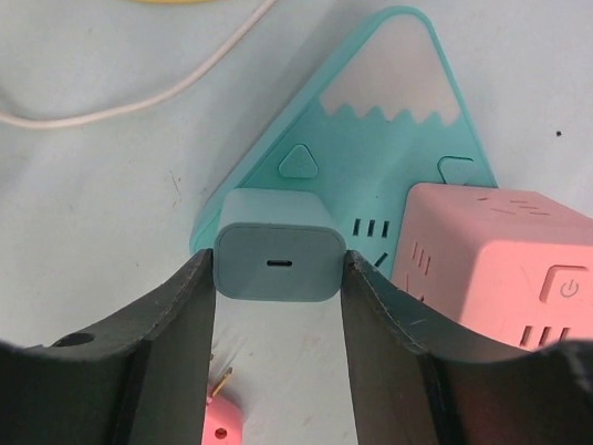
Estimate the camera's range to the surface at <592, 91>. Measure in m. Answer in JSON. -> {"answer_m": 0.227}
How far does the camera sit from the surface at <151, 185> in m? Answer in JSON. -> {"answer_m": 0.203}
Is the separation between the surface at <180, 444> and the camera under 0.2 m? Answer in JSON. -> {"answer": true}
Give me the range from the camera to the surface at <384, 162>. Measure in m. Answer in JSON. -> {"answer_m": 0.174}
